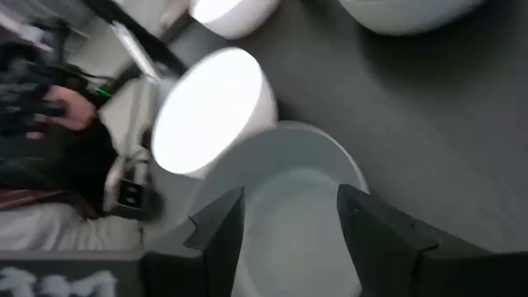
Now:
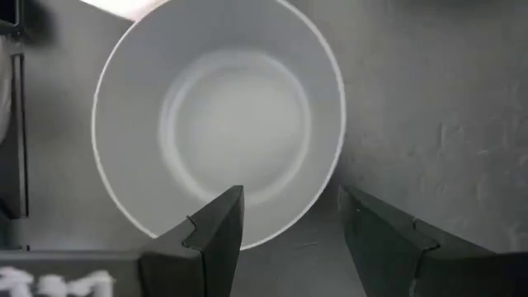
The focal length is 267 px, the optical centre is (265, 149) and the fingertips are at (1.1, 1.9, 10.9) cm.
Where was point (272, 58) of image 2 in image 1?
[314, 170]
